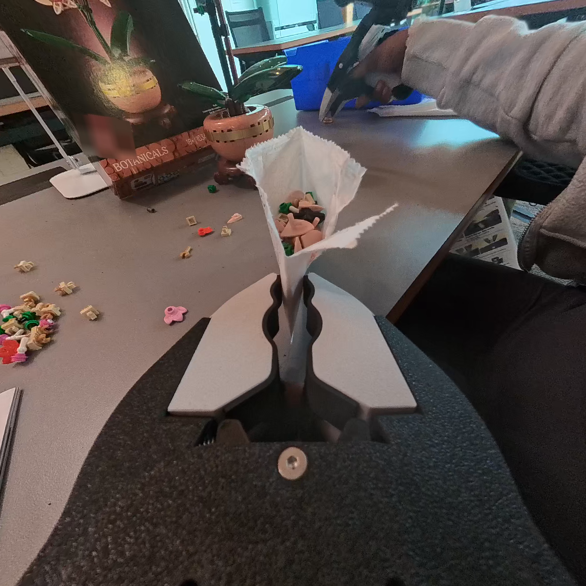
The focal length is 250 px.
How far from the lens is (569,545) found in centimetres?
13.6

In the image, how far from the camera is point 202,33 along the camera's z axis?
12.031ft

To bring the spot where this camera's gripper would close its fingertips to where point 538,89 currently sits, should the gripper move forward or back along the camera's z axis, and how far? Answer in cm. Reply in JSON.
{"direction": "forward", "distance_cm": 10.8}

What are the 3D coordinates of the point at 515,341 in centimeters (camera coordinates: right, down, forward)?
(20.3, 4.4, 22.5)

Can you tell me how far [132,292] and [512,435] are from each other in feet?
1.01

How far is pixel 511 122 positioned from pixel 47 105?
1954 mm

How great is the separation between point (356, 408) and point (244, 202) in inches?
10.61

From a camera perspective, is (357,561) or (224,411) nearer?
(357,561)

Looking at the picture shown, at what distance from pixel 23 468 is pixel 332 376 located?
0.530 ft

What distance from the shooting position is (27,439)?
0.13m

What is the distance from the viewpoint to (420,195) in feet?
0.80

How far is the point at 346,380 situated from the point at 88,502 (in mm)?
62

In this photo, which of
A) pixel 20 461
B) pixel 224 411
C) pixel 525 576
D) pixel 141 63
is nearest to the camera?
pixel 525 576

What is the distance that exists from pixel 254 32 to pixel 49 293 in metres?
3.61

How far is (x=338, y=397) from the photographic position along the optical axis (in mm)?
67

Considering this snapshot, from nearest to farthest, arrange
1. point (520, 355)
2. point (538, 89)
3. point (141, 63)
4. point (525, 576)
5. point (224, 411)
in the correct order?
point (525, 576)
point (224, 411)
point (520, 355)
point (538, 89)
point (141, 63)

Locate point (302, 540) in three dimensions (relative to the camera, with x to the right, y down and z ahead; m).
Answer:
(0.002, 0.040, 0.040)

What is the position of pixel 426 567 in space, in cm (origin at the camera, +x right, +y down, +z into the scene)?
(2.0, 4.2, 3.8)

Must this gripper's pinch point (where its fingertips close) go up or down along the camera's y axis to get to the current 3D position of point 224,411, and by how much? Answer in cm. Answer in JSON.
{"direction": "down", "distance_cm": 3.9}

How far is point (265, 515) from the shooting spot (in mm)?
43

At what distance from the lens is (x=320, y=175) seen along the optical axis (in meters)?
0.14

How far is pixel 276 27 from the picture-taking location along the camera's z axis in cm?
407.3

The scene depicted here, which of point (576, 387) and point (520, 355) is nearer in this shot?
point (576, 387)

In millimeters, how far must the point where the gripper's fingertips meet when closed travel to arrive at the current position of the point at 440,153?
298

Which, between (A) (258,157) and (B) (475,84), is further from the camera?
(B) (475,84)

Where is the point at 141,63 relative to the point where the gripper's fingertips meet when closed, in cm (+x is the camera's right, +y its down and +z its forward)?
(-17.9, -26.3, 14.7)

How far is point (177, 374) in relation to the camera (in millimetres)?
73
